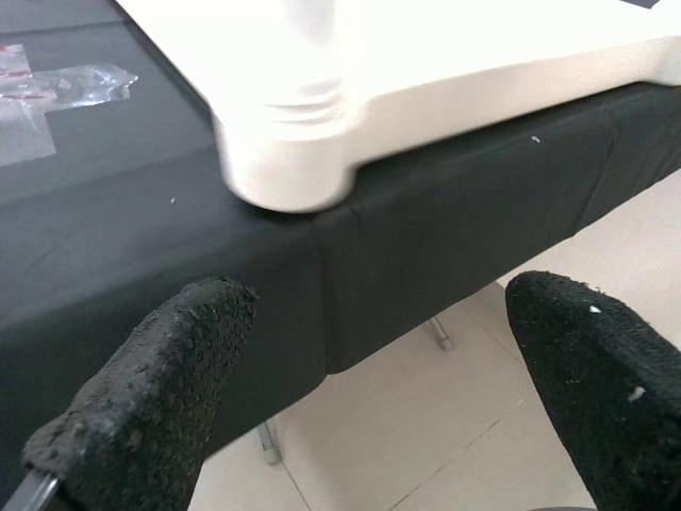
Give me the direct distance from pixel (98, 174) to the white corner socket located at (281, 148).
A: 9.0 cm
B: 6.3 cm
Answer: A
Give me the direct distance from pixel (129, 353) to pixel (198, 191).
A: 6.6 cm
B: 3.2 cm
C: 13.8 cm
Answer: C
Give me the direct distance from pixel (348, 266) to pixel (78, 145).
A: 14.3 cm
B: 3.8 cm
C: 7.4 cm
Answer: A
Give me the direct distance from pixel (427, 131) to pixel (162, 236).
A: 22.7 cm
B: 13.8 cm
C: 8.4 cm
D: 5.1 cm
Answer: B
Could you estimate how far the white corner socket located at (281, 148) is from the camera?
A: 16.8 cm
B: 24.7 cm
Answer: A
